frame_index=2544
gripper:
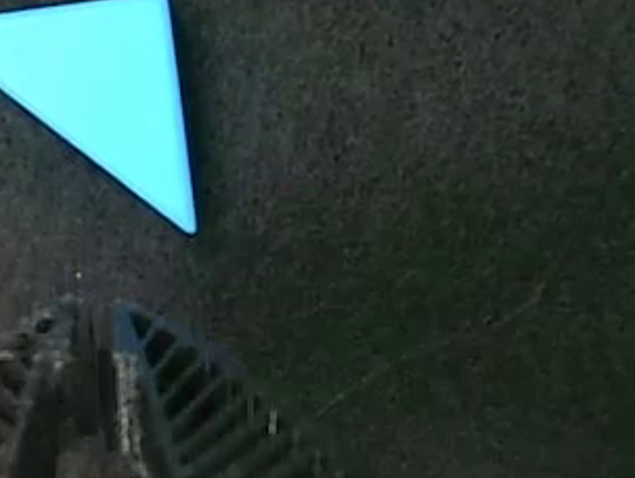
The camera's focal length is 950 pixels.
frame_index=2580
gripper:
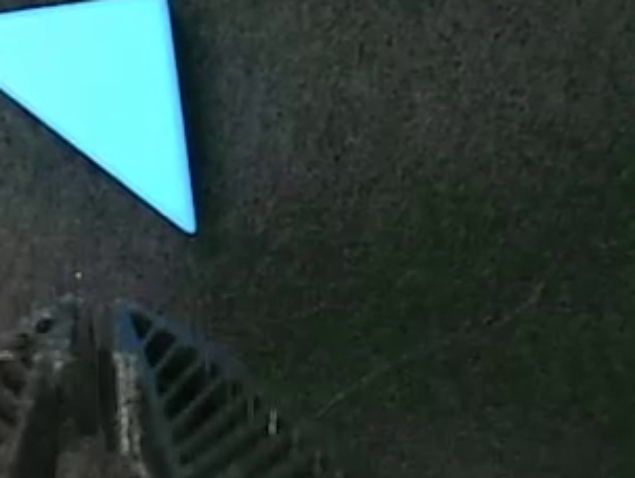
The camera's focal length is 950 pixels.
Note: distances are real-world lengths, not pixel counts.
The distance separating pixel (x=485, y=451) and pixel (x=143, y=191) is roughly 6.7 cm.
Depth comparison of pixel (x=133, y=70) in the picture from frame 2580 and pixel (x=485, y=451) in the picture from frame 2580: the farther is pixel (x=485, y=451) in the picture from frame 2580.
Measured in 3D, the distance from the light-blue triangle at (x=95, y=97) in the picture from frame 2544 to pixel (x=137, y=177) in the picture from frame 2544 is 1.3 cm.
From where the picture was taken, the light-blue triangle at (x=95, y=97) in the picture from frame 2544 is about 13.1 cm away.
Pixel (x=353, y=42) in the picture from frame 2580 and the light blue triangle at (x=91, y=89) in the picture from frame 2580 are 4.0 cm apart.
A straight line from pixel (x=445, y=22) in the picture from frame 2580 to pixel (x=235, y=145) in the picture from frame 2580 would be 3.6 cm long.
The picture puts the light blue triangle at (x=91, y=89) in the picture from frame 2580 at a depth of 13.1 cm.
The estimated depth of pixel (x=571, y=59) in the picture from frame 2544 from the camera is 14.8 cm.
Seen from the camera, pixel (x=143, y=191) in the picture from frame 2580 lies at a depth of 13.4 cm.
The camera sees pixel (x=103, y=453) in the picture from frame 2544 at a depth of 14.6 cm.
